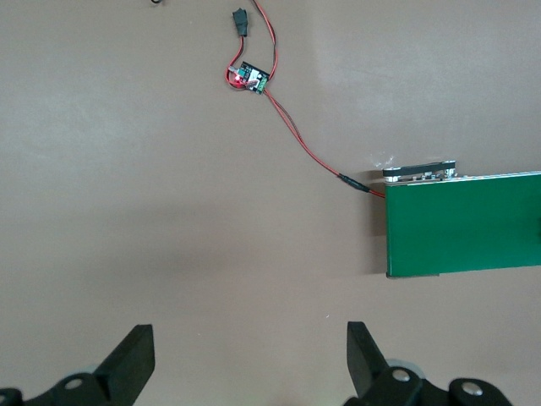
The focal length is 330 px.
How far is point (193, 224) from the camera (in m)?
0.589
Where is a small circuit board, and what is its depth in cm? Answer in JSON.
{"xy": [250, 75], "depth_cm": 52.7}
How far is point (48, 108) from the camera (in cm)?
55.4
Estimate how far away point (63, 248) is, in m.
0.603
